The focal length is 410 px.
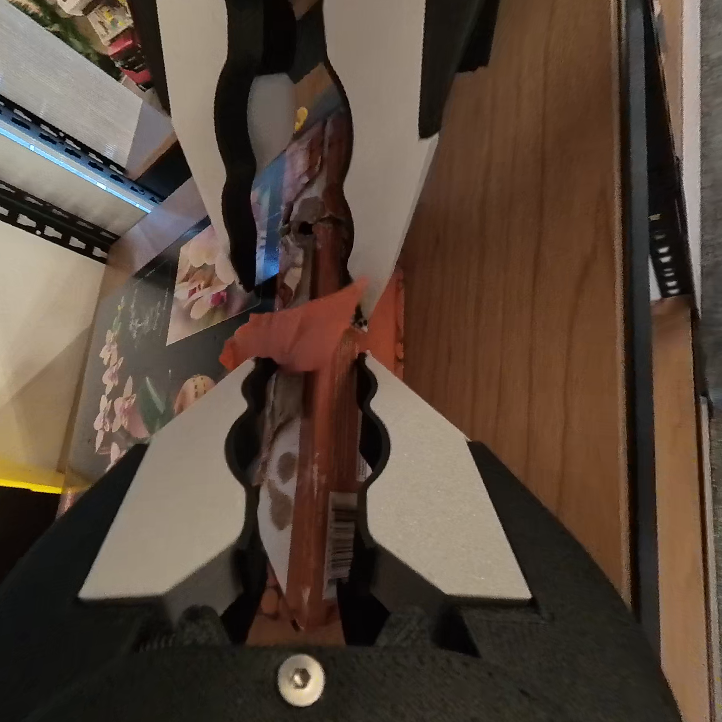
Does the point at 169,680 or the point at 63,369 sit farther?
the point at 63,369

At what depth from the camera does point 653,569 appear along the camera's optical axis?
137 millimetres

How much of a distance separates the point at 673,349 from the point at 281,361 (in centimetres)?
60.7

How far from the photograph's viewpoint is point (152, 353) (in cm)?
23.1

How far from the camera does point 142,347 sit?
242 millimetres

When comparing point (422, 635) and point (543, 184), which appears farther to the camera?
point (543, 184)

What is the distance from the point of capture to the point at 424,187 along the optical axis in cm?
21.3

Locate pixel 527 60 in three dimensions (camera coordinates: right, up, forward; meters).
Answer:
(0.068, 0.127, 0.198)

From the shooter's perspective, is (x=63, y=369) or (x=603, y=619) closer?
(x=603, y=619)

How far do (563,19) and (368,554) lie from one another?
0.226 meters

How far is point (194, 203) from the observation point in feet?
1.326

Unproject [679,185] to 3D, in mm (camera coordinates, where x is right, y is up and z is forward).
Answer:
(255, 140, 384)

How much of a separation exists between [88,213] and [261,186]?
527mm

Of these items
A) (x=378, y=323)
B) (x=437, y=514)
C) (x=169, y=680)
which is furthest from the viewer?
(x=378, y=323)

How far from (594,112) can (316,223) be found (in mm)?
109

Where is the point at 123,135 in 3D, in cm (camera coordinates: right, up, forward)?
(-37.2, 34.4, 61.9)

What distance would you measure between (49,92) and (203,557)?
74.6 cm

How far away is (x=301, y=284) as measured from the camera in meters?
0.157

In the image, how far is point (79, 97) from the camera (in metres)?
0.573

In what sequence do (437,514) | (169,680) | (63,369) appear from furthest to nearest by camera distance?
(63,369) → (437,514) → (169,680)

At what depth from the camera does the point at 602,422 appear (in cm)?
13.7

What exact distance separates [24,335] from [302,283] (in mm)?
537

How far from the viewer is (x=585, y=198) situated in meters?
0.163
